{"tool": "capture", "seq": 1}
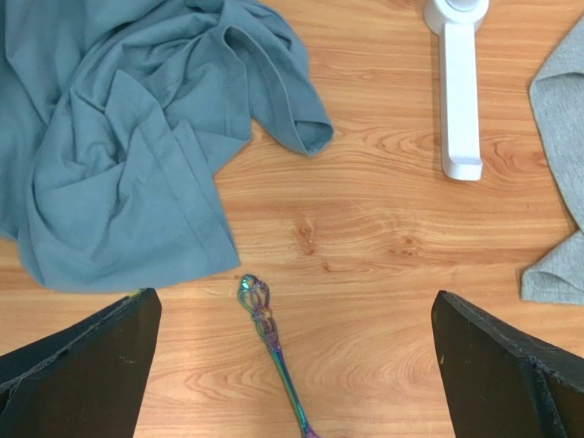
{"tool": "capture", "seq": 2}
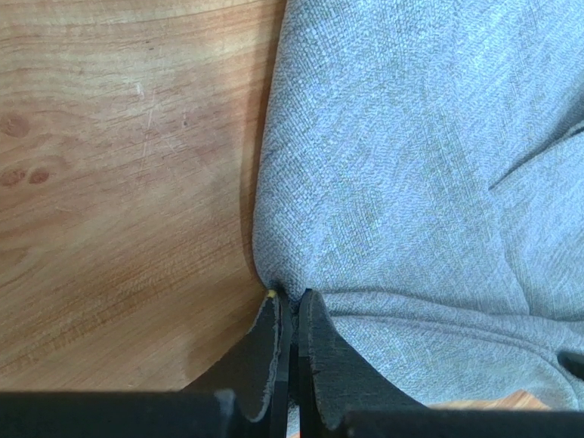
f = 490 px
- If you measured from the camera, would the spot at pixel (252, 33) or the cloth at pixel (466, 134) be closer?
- The spot at pixel (252, 33).
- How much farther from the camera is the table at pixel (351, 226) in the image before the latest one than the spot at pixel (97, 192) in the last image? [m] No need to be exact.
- 0.32 m.
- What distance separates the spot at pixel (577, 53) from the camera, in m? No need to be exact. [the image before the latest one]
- 0.50 m.
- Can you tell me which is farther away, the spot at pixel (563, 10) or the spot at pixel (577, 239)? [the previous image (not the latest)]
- The spot at pixel (563, 10).
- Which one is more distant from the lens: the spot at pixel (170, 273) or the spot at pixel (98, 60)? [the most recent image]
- The spot at pixel (170, 273).
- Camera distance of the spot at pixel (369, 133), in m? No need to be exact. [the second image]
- 0.15 m.
